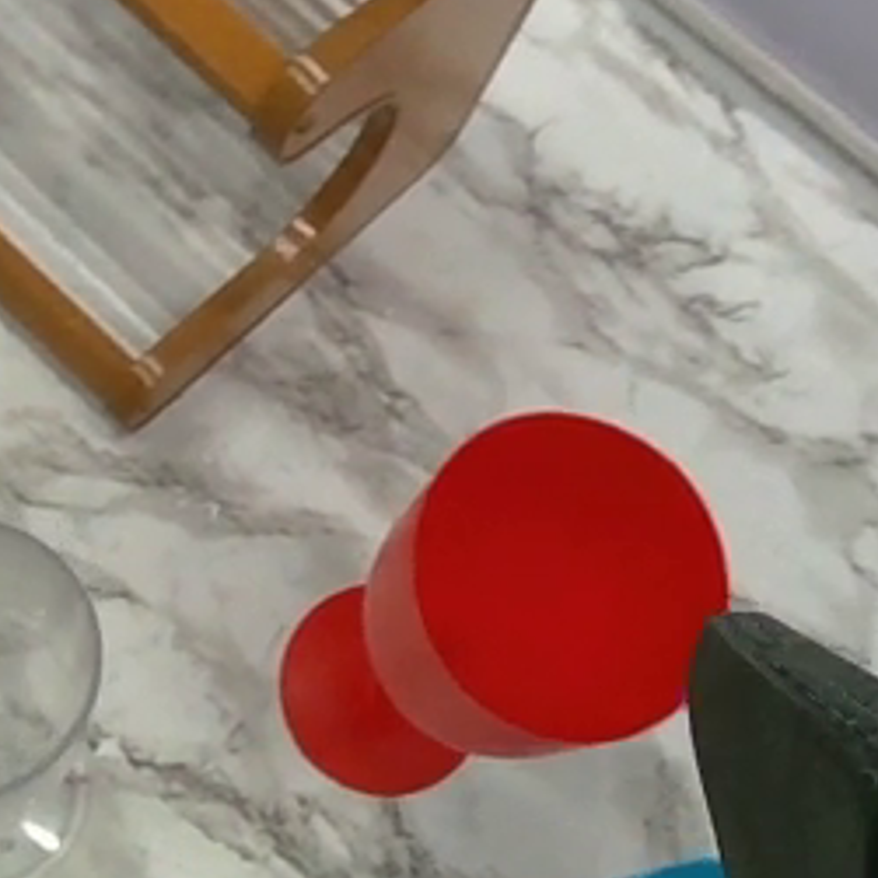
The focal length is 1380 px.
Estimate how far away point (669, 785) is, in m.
0.497
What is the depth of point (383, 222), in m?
0.548
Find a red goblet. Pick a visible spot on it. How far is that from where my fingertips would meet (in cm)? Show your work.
Where the fingertips would meet: pixel (282, 637), depth ≈ 14.9 cm
Red goblet: pixel (536, 599), depth ≈ 33.1 cm
Forward = object depth - fingertip depth = 33.1 - 14.9 = 18.2 cm
Right of the fingertips ≈ 5.3 cm
Down from the fingertips ≈ 1.3 cm
Total distance = sqrt(forward^2 + right^2 + down^2) = sqrt(18.2^2 + 5.3^2 + 1.3^2) = 19.0 cm
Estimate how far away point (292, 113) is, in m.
0.360
